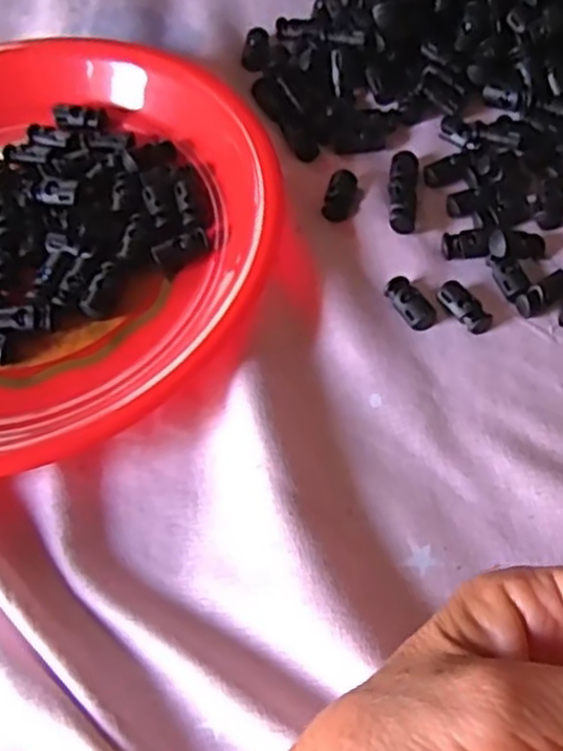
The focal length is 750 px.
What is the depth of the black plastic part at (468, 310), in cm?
34.7
